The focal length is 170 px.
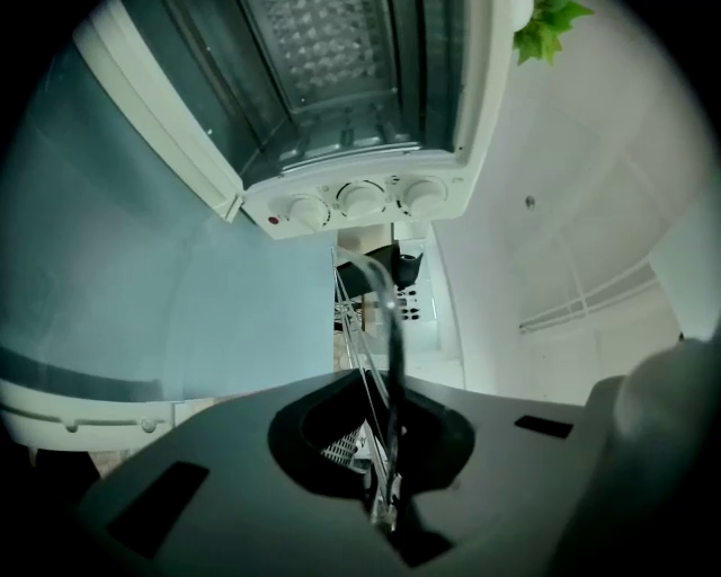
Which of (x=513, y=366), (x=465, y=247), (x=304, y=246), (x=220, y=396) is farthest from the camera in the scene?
(x=465, y=247)

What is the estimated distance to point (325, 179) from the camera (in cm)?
13.9

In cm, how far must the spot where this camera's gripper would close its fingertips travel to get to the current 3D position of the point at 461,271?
342.4

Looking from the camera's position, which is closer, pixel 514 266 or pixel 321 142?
pixel 321 142

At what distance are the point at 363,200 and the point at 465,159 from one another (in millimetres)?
100

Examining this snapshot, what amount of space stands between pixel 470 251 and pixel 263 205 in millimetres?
3670

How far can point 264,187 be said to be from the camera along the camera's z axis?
0.144 metres

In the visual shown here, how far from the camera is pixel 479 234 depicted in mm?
3047

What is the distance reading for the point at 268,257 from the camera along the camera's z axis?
0.787ft

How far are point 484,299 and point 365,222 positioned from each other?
10.991 ft

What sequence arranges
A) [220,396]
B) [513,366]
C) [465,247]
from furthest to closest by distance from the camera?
[465,247], [513,366], [220,396]

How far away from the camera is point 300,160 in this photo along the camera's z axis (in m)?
0.145

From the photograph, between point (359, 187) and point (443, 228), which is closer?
point (359, 187)

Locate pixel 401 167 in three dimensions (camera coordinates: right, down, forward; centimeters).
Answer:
(3.4, -10.5, 13.0)

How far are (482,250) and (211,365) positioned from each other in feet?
12.669

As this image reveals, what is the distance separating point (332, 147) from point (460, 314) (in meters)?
3.195

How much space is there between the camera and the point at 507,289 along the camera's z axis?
8.627 ft

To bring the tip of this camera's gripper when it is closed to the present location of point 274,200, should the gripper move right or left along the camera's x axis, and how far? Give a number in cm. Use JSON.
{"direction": "left", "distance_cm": 9.9}

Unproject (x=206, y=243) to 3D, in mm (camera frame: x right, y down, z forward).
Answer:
(-156, -43, 133)

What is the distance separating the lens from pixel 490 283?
2749mm

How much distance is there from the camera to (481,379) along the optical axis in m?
2.312

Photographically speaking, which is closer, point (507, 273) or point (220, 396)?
point (220, 396)

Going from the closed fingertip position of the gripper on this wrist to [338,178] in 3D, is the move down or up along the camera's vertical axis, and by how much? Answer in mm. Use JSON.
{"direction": "up", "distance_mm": 151}

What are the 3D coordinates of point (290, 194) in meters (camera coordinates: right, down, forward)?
(-0.072, -0.091, 0.149)

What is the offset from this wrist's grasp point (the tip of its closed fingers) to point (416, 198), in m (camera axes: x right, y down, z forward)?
(0.041, -0.134, 0.033)

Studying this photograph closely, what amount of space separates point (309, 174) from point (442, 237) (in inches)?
145.12

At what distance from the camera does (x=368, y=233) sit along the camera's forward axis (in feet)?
3.736
